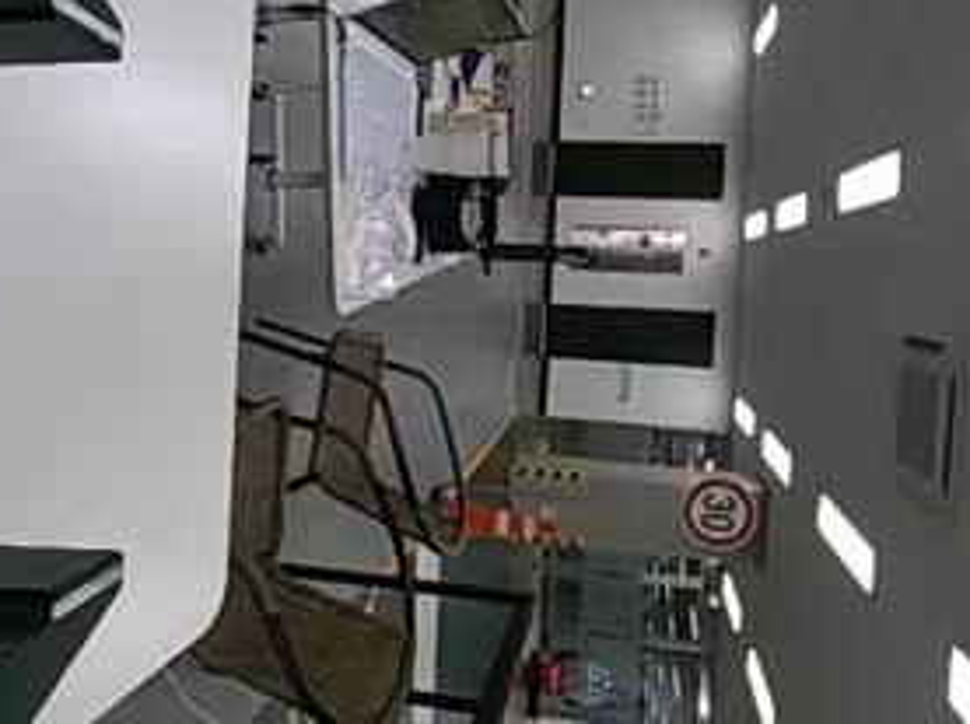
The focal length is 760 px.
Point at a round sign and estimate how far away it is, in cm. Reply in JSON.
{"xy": [723, 515], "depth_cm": 464.8}
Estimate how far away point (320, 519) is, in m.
3.28
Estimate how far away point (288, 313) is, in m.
2.62
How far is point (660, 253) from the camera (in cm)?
1019.4
